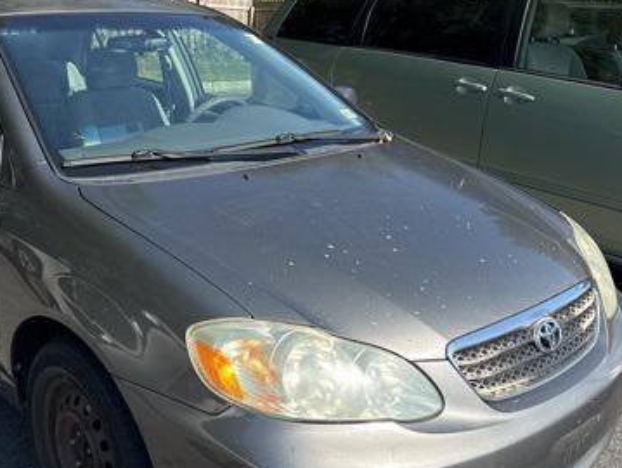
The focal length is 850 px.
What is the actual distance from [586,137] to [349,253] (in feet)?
8.19

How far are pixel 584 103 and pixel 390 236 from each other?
2.38 meters

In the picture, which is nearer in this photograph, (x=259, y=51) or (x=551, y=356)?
(x=551, y=356)

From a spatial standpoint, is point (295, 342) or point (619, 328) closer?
point (295, 342)

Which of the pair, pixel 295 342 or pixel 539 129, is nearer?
pixel 295 342

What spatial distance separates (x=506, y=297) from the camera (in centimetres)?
239

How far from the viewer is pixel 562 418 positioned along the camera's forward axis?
2296 mm

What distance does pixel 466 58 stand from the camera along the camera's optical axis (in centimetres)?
505

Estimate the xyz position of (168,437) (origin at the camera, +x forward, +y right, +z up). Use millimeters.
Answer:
(2087, -352, -504)

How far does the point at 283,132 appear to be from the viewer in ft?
10.7

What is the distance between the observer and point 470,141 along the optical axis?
4.97 metres

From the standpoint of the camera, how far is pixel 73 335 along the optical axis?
2.41m

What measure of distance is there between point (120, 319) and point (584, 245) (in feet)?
5.42

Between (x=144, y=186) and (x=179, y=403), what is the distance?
0.83 metres

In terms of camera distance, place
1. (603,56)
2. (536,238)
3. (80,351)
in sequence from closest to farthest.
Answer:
(80,351) → (536,238) → (603,56)

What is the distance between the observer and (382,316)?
2.18 metres

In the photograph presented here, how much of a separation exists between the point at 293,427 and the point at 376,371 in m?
0.25

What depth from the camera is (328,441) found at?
197 centimetres

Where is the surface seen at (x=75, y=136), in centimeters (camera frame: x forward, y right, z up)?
(280, -79, 33)

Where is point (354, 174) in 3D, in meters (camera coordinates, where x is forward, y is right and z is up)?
(2.99, 0.15, 0.21)

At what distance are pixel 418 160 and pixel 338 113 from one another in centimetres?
50

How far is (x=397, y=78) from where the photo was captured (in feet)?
17.4

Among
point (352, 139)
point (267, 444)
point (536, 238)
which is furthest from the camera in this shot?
point (352, 139)
